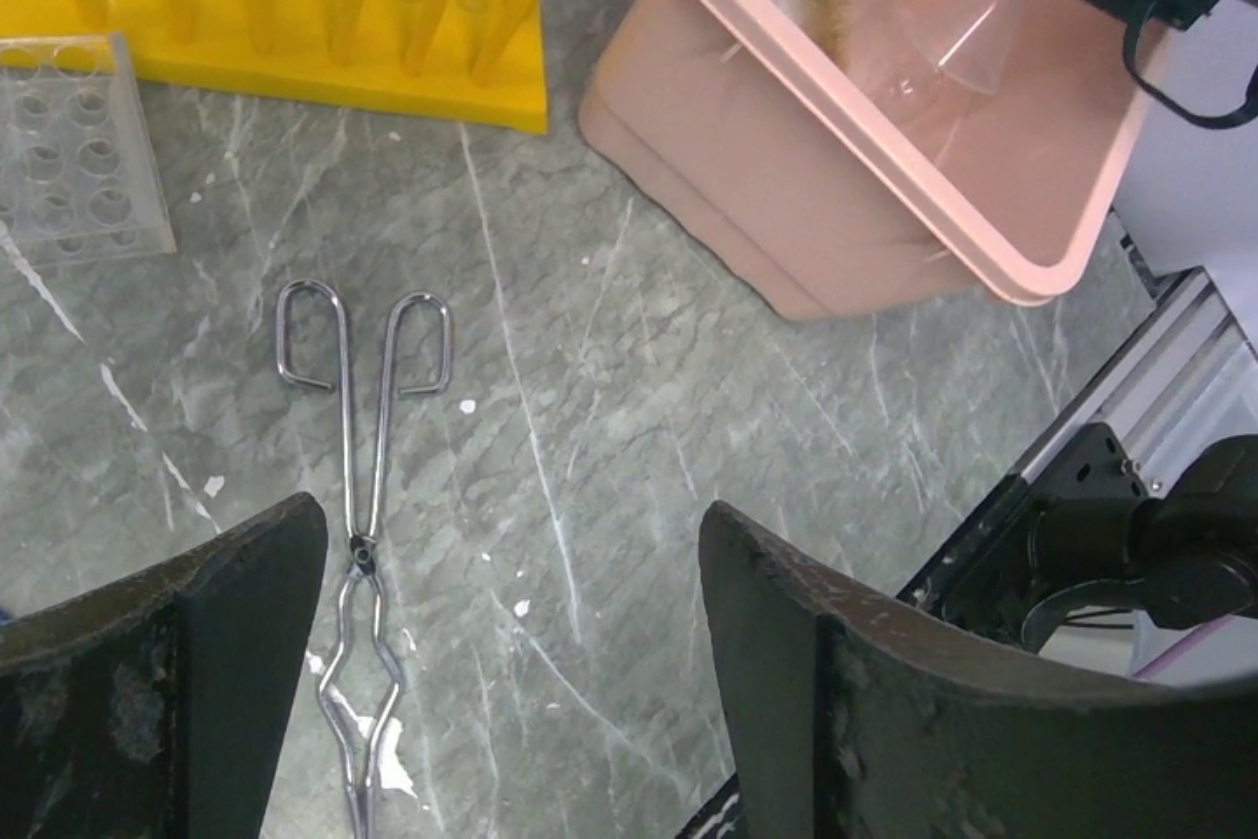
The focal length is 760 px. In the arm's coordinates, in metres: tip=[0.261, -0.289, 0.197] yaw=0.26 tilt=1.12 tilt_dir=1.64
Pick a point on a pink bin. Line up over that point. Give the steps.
Pink bin: at (741, 130)
Where the gripper would land: (368, 543)
Offset right in the picture ≈ 0.123 m
Offset up in the picture ≈ 0.163 m
Picture right, in the arm's axes = (cos(yaw), sin(yaw)) = (cos(0.26), sin(0.26)) = (0.966, 0.257)
Picture up, in the arm's axes = (-sin(yaw), cos(yaw)) = (-0.257, 0.966)
Move = offset right × picture right + offset up × picture up = 0.123 × (0.966, 0.257) + 0.163 × (-0.257, 0.966) = (0.077, 0.189) m
Goal = tip + move = (0.261, -0.289) + (0.077, 0.189) = (0.338, -0.100) m
Length of the move = √(0.077² + 0.189²) = 0.204 m
Already lined up (within 0.02 m)? 0.204 ≥ 0.02, so no
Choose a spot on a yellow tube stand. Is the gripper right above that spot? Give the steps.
Yellow tube stand: at (402, 56)
Where the gripper would land: (368, 543)
Offset right in the picture ≈ 0.000 m
Offset up in the picture ≈ 0.219 m
Picture right, in the arm's axes = (cos(yaw), sin(yaw)) = (cos(0.26), sin(0.26)) = (0.966, 0.257)
Picture up, in the arm's axes = (-sin(yaw), cos(yaw)) = (-0.257, 0.966)
Move = offset right × picture right + offset up × picture up = 0.000 × (0.966, 0.257) + 0.219 × (-0.257, 0.966) = (-0.056, 0.212) m
Goal = tip + move = (0.261, -0.289) + (-0.056, 0.212) = (0.205, -0.077) m
Length of the move = √((-0.056)² + 0.212²) = 0.219 m
Lined up (within 0.02 m)? 0.219 ≥ 0.02, so no
